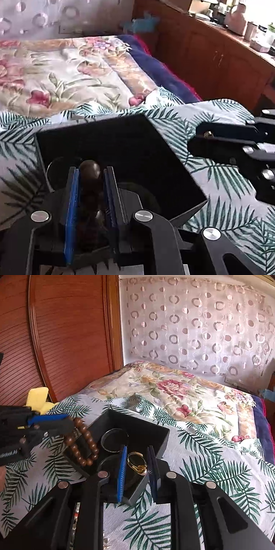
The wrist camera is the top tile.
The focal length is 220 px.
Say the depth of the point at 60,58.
approx. 103.9 cm
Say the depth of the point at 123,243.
approx. 7.5 cm
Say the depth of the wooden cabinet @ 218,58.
approx. 141.6 cm
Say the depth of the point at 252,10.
approx. 133.7 cm
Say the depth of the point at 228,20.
approx. 148.3 cm
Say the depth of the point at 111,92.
approx. 90.0 cm
